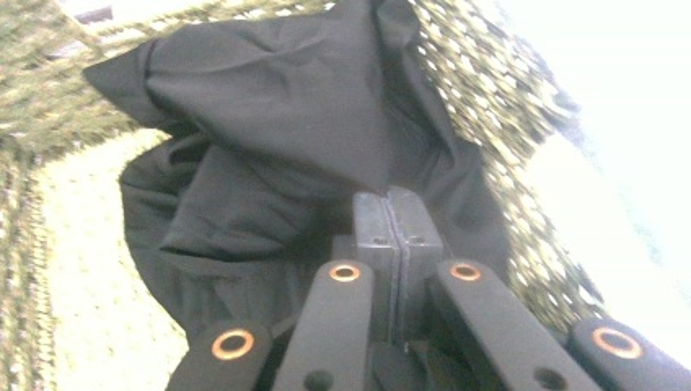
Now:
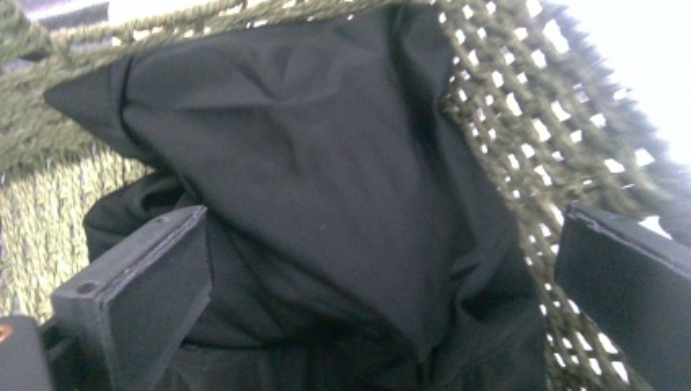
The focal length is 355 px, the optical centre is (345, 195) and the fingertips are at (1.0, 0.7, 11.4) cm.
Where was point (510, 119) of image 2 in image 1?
[465, 77]
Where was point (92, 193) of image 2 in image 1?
[116, 168]
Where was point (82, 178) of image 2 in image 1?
[107, 156]
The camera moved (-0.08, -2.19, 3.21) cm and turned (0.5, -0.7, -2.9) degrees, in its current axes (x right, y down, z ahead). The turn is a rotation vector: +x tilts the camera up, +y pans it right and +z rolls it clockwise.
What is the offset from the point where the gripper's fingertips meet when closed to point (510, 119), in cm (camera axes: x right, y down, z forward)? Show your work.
Match in image 1: (465, 77)
Lens distortion: small
Without the rotation = (465, 77) rotated by (-0.5, 0.7, 2.9) degrees = (475, 86)
Shift in x = 475 − 510 = -35 px
Pixels from centre = 475 − 345 = 130 px
Depth = (focal length × move right − pixels from centre × move ahead) / shift = (355 × (-0.08) − 130 × 3.21) / (-35) = (-28.4 − 417.3) / (-35) = -445.7 / (-35) = 12.7 cm
Right of the camera = (x − centre x) × depth / focal length = (510 − 345) × 12.7 / 355 = 5.9 cm
Down from the camera = (y − centre y) × depth / focal length = (119 − 195) × 12.7 / 355 = -2.7 cm
From the fingertips = (right, down, depth) − fingertips = (5.9, -2.7, 12.7) − (1.0, 0.7, 11.4) = (4.9, -3.4, 1.3) cm
Between the fingers? no
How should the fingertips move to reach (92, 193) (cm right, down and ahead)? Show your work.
Match in image 1: (116, 168)
Lens distortion: small
Without the rotation = (116, 168) rotated by (-0.5, 0.7, 2.9) degrees = (124, 160)
Shift in y = 160 − 193 = -33 px
Pixels from centre = 160 − 195 = -35 px
Depth = (focal length × move down − pixels from centre × move ahead) / shift = (355 × (-2.19) − (-35) × 3.21) / (-33) = (-777.45 − (-112.35)) / (-33) = -665.1 / (-33) = 20.2 cm
Right of the camera ≈ -14.6 cm
Down from the camera ≈ -0.2 cm
From the fingertips = (right, down, depth) − fingertips = (-14.6, -0.2, 20.2) − (1.0, 0.7, 11.4) = (-15.6, -0.9, 8.8) cm
Between the fingers? no
